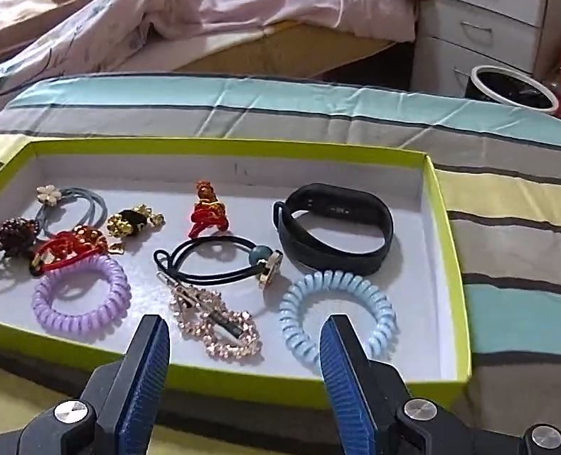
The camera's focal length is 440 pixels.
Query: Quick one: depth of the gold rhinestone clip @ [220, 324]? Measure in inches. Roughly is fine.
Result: Its depth is about 8 in.
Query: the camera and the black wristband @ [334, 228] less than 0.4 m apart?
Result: yes
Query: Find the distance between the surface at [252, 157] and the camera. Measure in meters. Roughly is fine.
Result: Looks like 0.27 m.
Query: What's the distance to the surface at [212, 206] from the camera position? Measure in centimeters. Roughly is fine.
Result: Looks like 24 cm.
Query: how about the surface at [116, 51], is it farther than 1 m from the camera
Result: no
